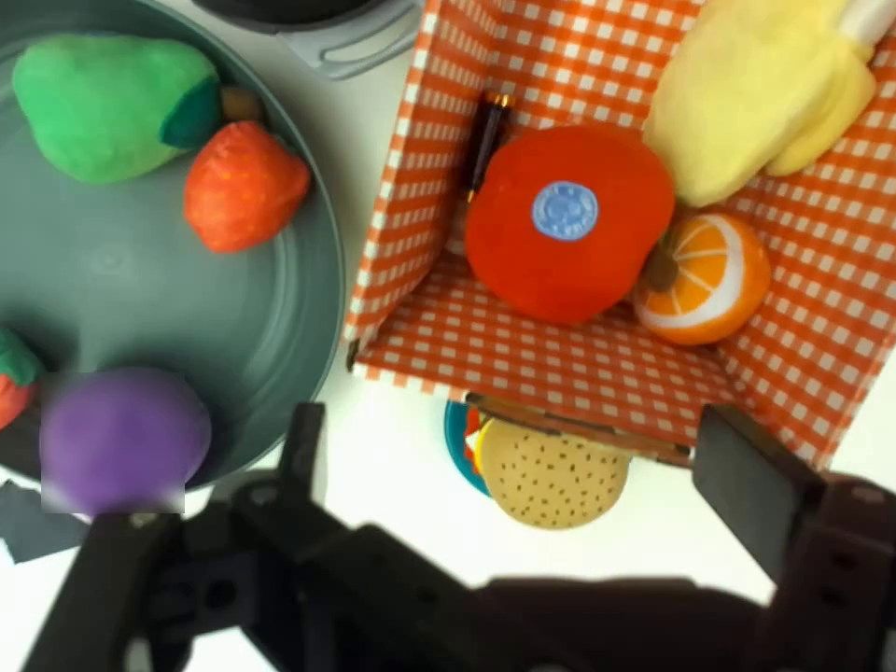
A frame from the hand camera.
Which has the shorter real-world length, the apple or the strawberry seen at (245, 188)?
A. the apple
B. the strawberry
B
Compared with the plate seen at (102, 272), which side is the apple on in the image, left or right?
A. left
B. right
B
quick one: does the yellow toy seen at (757, 104) move right or left to get to the plate seen at (102, 272)?
A. left
B. right
A
Toward which side of the image, left or right, must the purple toy seen at (127, 439) move to be horizontally centred?
A. right
B. left
A
To bring the yellow toy seen at (757, 104) to the strawberry seen at (245, 188), is the motion to the right or to the left in the image?
A. right
B. left
B
Left or right: which way does the yellow toy seen at (757, 104) travel to reach the pear in this shot?
A. left
B. right
A
For reaching the purple toy seen at (127, 439), does the yellow toy seen at (757, 104) go up or down in the picture?
A. up
B. down
B
how far and which way, in camera directions (left/right, up/down, forward/back), is the burger seen at (551, 473) from the strawberry seen at (245, 188)?
A. 5.1 inches left; 4.7 inches up; 0.6 inches forward
B. 5.1 inches left; 4.7 inches down; 0.6 inches forward
C. 5.1 inches right; 4.7 inches down; 0.6 inches forward
D. 5.1 inches right; 4.7 inches up; 0.6 inches forward
C
